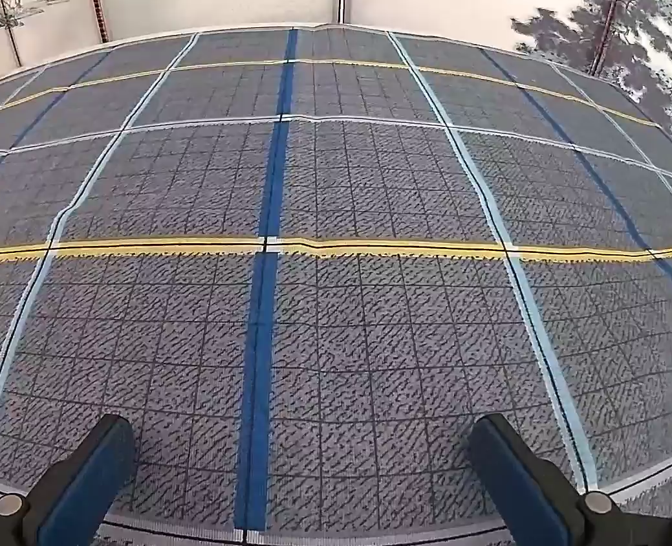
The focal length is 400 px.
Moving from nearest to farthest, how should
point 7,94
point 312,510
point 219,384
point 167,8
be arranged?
point 312,510 < point 219,384 < point 7,94 < point 167,8

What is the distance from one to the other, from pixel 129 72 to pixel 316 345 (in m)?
0.32

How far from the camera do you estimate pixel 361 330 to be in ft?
0.44

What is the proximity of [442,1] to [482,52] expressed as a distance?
0.32 metres

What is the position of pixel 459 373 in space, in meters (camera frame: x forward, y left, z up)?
(0.126, -0.042, -0.033)

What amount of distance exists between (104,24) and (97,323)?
835mm

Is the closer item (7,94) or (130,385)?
(130,385)

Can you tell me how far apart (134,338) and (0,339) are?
0.07 meters

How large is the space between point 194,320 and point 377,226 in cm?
8.4

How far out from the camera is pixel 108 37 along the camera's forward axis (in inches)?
25.37

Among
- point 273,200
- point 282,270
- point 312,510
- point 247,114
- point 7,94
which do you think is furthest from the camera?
point 7,94

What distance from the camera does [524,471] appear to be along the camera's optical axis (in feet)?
0.25

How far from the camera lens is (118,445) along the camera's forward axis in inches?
3.52

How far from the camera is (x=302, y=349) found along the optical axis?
12.8cm

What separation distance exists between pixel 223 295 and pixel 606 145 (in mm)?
314

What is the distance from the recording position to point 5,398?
4.08 inches

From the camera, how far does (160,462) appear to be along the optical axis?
0.326 ft

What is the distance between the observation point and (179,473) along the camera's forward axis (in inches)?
3.85

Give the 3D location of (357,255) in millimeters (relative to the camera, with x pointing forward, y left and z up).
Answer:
(157, -9, 7)

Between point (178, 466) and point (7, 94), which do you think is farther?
point (7, 94)

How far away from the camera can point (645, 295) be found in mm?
156

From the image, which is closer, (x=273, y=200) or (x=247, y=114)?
(x=273, y=200)

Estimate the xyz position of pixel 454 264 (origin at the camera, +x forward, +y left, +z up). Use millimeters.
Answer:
(157, -48, 4)
